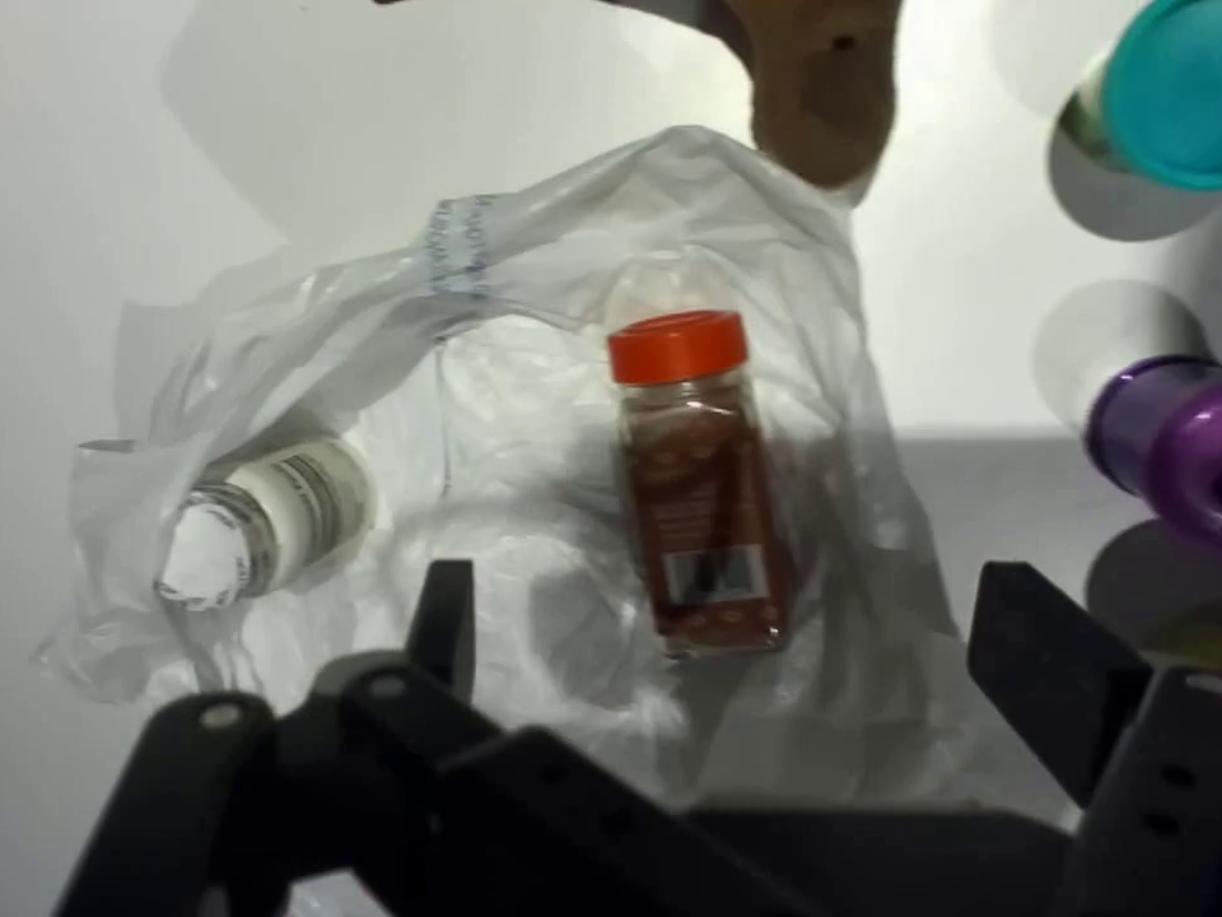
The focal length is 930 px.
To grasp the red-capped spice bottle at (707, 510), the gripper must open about 0.045 m.
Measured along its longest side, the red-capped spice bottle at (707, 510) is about 0.108 m.
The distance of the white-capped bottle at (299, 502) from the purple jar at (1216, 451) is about 0.263 m.
